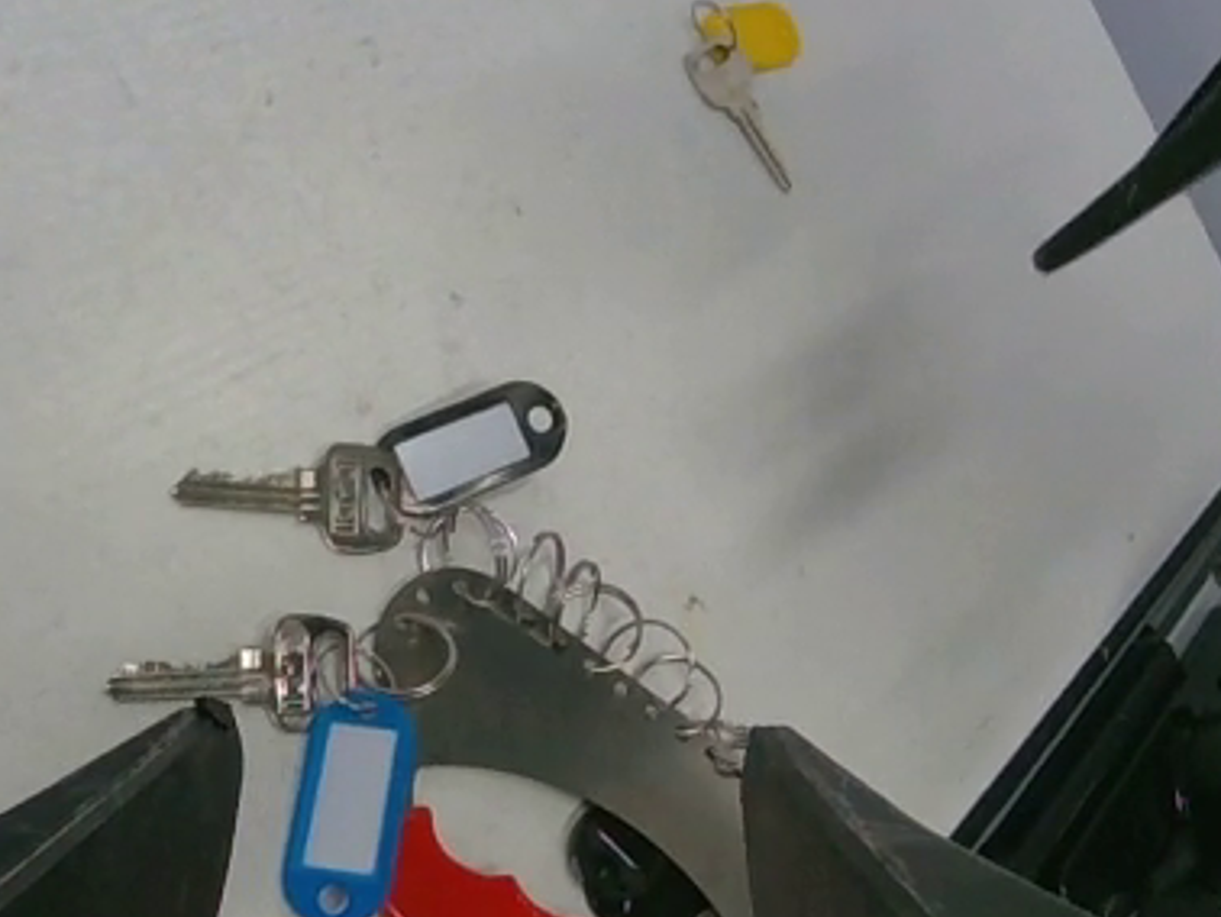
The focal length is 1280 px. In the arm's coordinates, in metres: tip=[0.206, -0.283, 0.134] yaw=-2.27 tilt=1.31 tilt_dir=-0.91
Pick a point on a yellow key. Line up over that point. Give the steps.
Yellow key: pixel (760, 27)
Where the gripper would land: (127, 862)
Offset right in the picture ≈ 0.175 m
Offset up in the picture ≈ 0.291 m
Picture right, in the arm's axes = (cos(yaw), sin(yaw)) = (cos(-2.27), sin(-2.27)) = (-0.644, -0.765)
Picture up, in the arm's axes = (-sin(yaw), cos(yaw)) = (0.765, -0.644)
Move = offset right · picture right + offset up · picture up = 0.175 · (-0.644, -0.765) + 0.291 · (0.765, -0.644) = (0.110, -0.321) m
Target = tip + move = (0.206, -0.283) + (0.110, -0.321) = (0.316, -0.604) m
Length of the move = √(0.110² + (-0.321)²) = 0.339 m
Already lined up (within 0.02 m)? 0.339 ≥ 0.02, so no
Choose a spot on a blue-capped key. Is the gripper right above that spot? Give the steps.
Blue-capped key: pixel (344, 828)
Where the gripper would land: (127, 862)
Offset right in the picture ≈ 0.041 m
Offset up in the picture ≈ 0.010 m
Picture right, in the arm's axes = (cos(yaw), sin(yaw)) = (cos(-2.27), sin(-2.27)) = (-0.644, -0.765)
Picture up, in the arm's axes = (-sin(yaw), cos(yaw)) = (0.765, -0.644)
Move = offset right · picture right + offset up · picture up = 0.041 · (-0.644, -0.765) + 0.010 · (0.765, -0.644) = (-0.019, -0.038) m
Target = tip + move = (0.206, -0.283) + (-0.019, -0.038) = (0.187, -0.321) m
Length of the move = √((-0.019)² + (-0.038)²) = 0.042 m
Lined up (within 0.02 m)? 0.042 ≥ 0.02, so no
